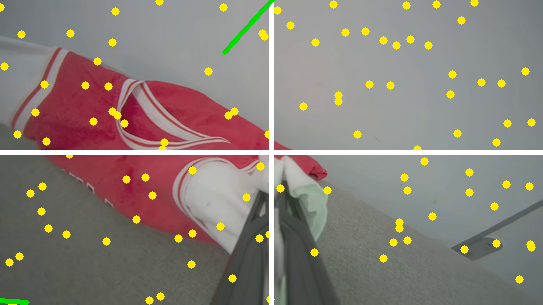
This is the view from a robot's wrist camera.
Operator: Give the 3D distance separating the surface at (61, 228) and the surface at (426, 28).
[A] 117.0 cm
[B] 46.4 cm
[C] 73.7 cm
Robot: [B]
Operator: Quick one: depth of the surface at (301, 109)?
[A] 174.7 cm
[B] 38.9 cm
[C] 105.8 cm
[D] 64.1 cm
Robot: [B]
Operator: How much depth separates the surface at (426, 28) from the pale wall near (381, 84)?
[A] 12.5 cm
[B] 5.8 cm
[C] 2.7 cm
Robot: [B]
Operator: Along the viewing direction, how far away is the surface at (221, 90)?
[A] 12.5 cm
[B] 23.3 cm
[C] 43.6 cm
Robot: [C]
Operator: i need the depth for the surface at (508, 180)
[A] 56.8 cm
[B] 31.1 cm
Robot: [B]
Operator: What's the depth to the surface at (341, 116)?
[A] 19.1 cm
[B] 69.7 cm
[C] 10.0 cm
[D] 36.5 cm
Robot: [D]
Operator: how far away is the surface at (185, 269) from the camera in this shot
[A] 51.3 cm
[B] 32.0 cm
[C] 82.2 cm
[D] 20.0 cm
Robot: [D]
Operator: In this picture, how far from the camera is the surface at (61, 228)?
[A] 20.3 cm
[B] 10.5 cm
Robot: [A]
